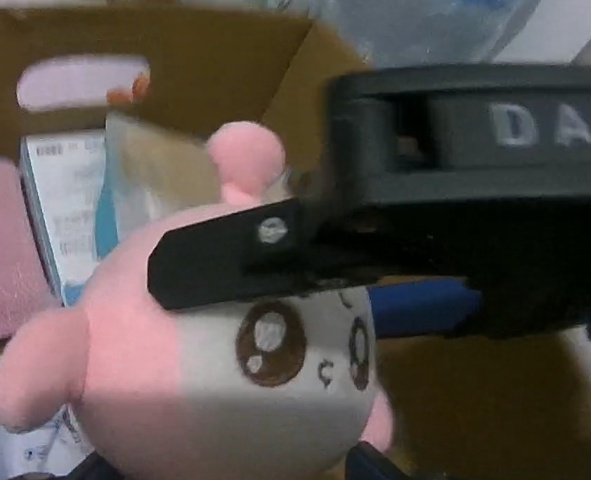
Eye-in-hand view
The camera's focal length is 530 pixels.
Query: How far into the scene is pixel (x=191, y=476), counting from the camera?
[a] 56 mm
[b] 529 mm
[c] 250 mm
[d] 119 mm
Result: d
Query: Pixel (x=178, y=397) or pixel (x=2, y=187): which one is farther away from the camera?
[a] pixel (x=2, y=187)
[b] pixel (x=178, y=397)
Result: a
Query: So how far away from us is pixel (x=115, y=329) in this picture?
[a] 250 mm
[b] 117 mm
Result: b
